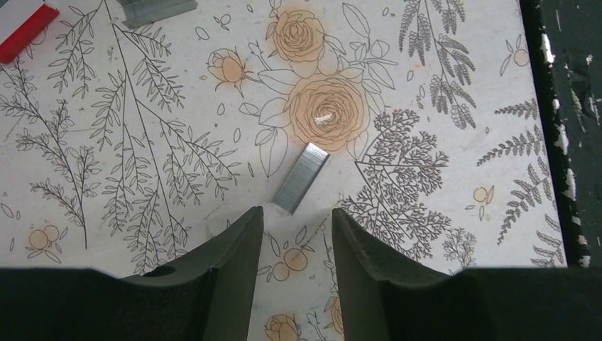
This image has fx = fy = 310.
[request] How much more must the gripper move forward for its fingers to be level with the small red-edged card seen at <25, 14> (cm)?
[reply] About 6.9 centimeters, forward only.
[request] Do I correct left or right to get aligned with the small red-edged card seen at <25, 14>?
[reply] Left, as far as I can tell.
